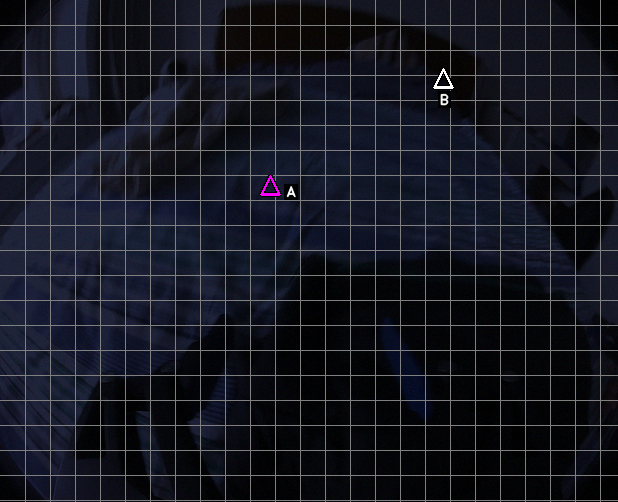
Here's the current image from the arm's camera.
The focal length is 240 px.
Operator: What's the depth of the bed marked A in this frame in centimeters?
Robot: 33.4
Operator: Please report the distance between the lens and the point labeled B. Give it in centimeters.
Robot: 94.6
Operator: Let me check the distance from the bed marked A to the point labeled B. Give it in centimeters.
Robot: 141.1
